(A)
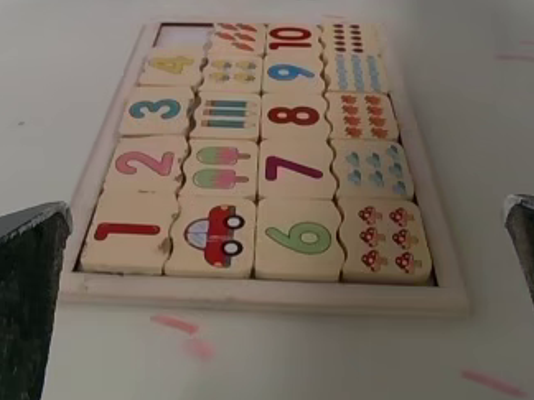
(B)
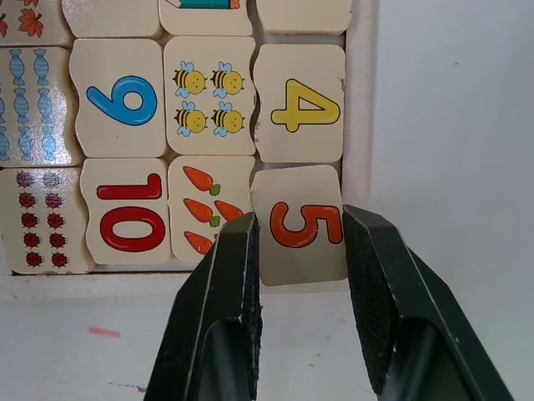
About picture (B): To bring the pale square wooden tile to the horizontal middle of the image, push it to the right.
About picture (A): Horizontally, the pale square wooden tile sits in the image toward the left.
